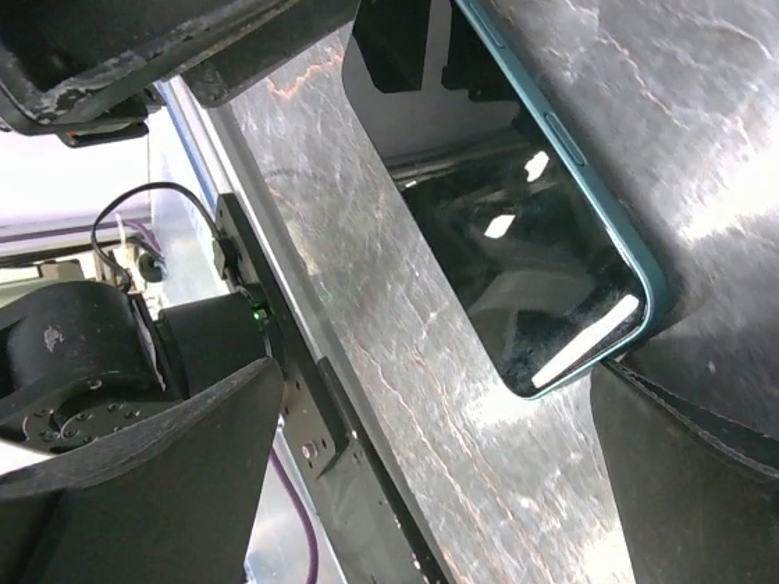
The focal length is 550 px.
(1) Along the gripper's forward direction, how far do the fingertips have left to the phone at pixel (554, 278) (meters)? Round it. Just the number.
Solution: 0.02
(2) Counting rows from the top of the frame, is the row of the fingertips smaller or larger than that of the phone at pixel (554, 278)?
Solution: larger
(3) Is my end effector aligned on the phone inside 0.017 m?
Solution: no
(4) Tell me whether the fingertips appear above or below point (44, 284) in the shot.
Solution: below
